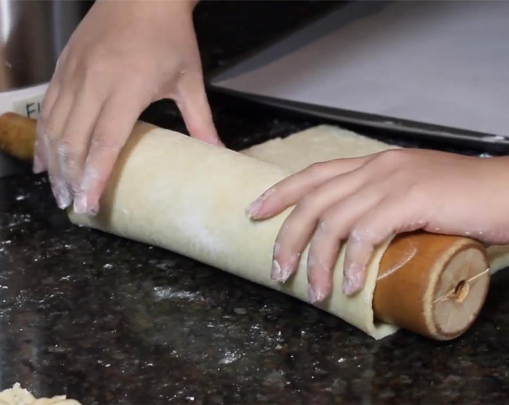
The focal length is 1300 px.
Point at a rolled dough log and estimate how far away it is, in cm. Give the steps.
Position in the image: (212, 214)
Endpoints: (117, 163), (395, 328)
Span in pixels = sqrt((395 - 117)^2 + (328 - 163)^2) = 323 px
Actual span ≈ 23.2 cm
Depth = focal length * actual span / span in pixels = 1300 * 23.2 / 323 = 93.4 cm
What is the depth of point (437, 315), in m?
0.842
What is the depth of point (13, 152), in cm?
108.4
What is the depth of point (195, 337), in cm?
87.8
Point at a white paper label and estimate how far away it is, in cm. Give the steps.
Position in the image: (28, 106)
Endpoints: (12, 110), (42, 102)
Span in pixels = sqrt((42 - 12)^2 + (110 - 102)^2) = 31 px
Actual span ≈ 2.7 cm
Depth = focal length * actual span / span in pixels = 1300 * 2.7 / 31 = 113.2 cm
